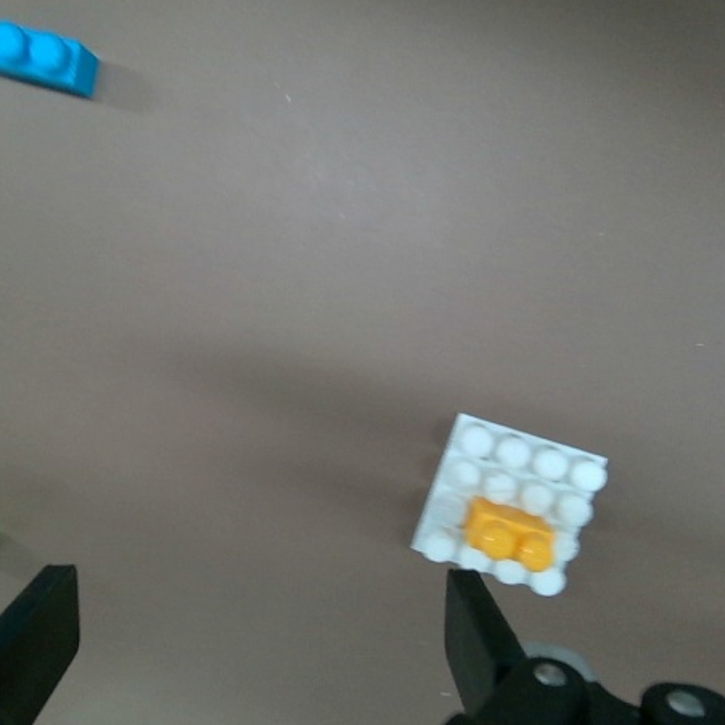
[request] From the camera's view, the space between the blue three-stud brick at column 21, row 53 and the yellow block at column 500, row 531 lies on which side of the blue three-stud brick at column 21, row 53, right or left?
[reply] Right.
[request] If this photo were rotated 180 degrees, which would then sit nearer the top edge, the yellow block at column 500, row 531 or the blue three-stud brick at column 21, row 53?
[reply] The yellow block.
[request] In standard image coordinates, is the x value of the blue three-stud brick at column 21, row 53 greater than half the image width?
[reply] No.
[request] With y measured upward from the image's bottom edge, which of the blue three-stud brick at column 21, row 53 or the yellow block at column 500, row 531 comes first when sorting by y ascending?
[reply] The yellow block.
